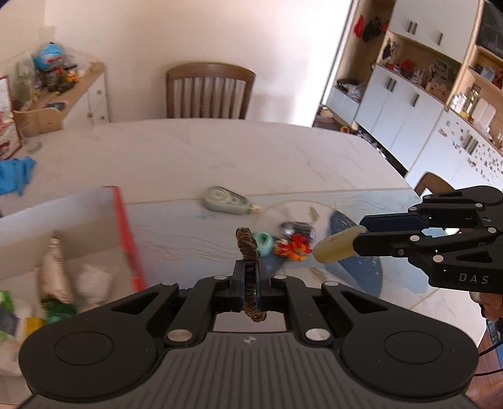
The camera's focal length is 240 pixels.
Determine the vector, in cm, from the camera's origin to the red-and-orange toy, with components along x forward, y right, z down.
(33.2, 6.5, 5.7)
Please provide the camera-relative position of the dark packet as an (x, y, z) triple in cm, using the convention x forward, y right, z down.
(34.9, 7.3, 2.9)
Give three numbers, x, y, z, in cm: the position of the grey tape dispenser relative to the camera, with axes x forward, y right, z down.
(37.5, -3.8, -0.7)
